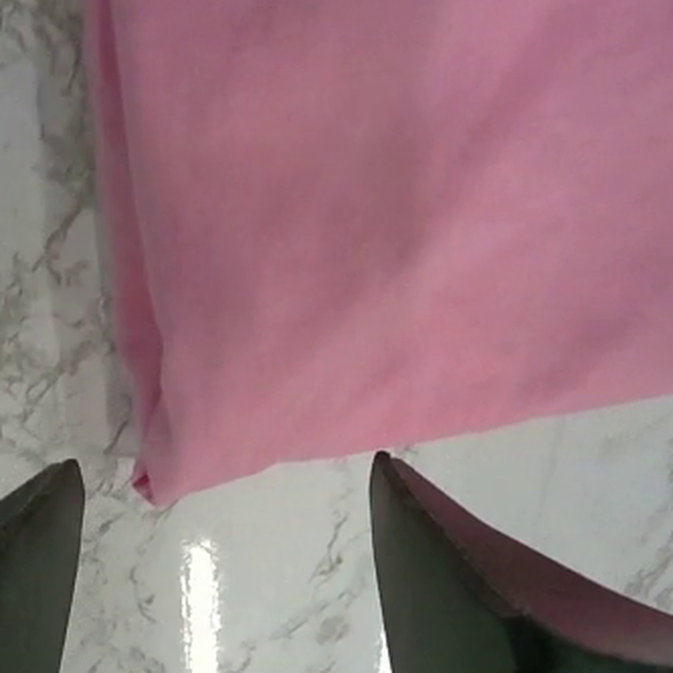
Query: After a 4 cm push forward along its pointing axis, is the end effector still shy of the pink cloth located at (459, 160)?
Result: Yes.
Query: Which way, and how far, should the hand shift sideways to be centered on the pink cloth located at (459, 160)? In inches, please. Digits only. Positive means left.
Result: -2.3
